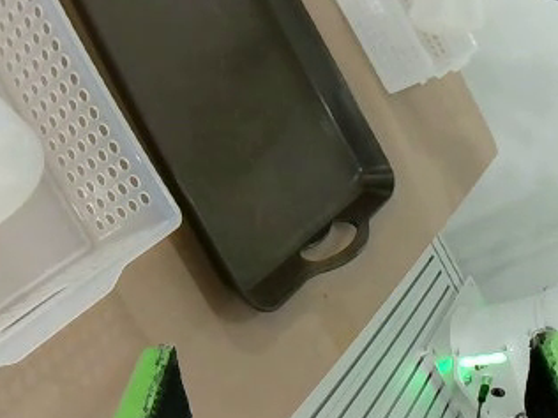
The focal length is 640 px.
Which of point (x=223, y=415) and point (x=468, y=395) is at the front, depth-wise? Answer in a sentence.
In the depth comparison of point (x=223, y=415) and point (x=468, y=395), the closer one is point (x=223, y=415).
If I'm looking through this camera, how far away is point (x=55, y=37)? Answer in a sentence.
From the lens, point (x=55, y=37) is about 35.2 centimetres away.
Is point (x=135, y=237) nearer the camera than point (x=239, y=314) is?
Yes
What's the length of the vector from point (x=223, y=415) to point (x=50, y=145)? Answer in a sentence.
The direct distance between point (x=223, y=415) and point (x=50, y=145) works out to 22.0 centimetres.
Is point (x=265, y=89) or is point (x=50, y=145) the farther one from the camera? Answer in a sentence.
Of point (x=265, y=89) and point (x=50, y=145), the more remote from the camera is point (x=265, y=89).
